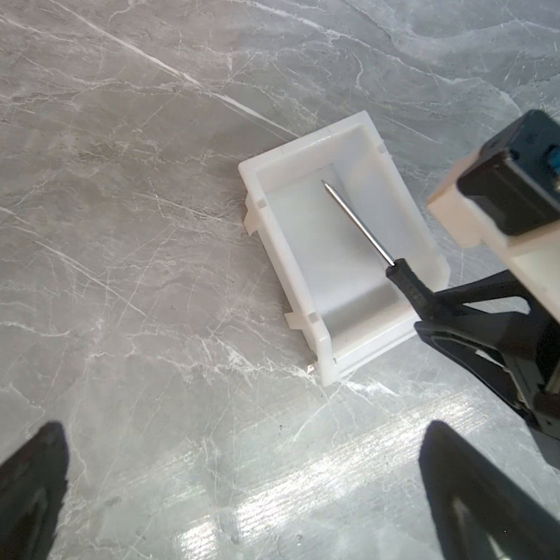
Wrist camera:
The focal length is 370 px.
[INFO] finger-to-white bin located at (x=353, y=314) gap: 269mm
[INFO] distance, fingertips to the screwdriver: 181mm
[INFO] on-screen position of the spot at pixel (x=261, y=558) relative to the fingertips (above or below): below
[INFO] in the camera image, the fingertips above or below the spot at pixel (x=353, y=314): below
